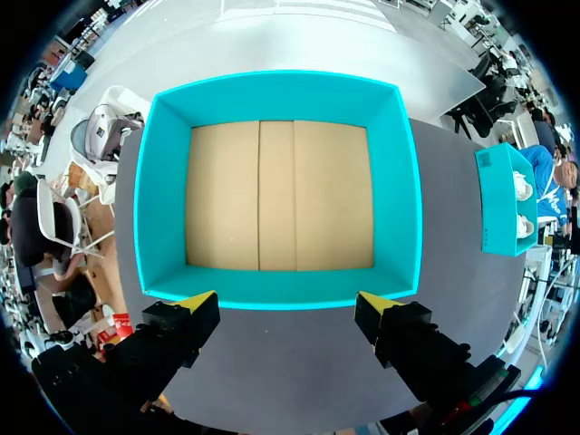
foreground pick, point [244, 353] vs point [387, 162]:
Point [387, 162]
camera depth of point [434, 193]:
13.4 inches
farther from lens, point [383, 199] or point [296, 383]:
Point [296, 383]
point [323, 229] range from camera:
13.1 inches
